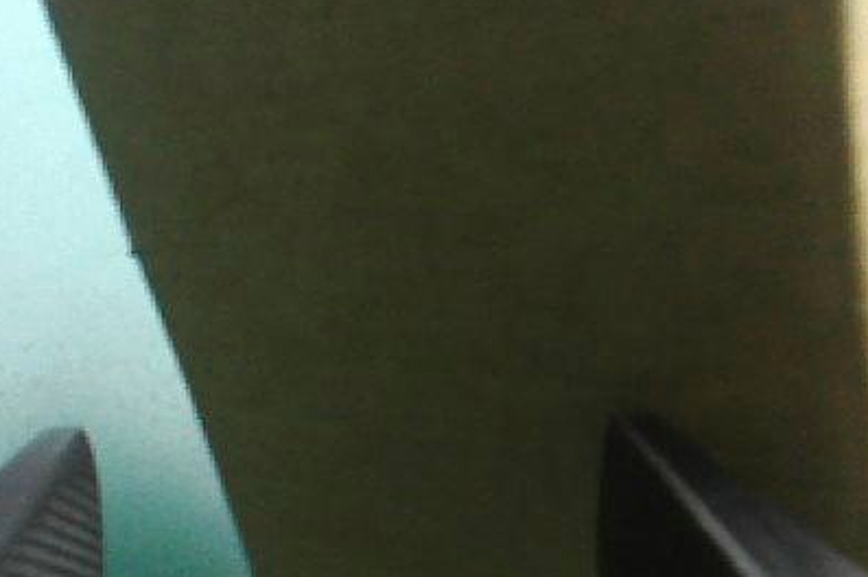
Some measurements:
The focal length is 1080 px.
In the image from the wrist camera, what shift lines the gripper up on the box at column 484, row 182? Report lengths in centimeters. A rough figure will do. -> Right: 1 cm, up: 3 cm.
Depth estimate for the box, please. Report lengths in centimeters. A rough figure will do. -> 12 cm.
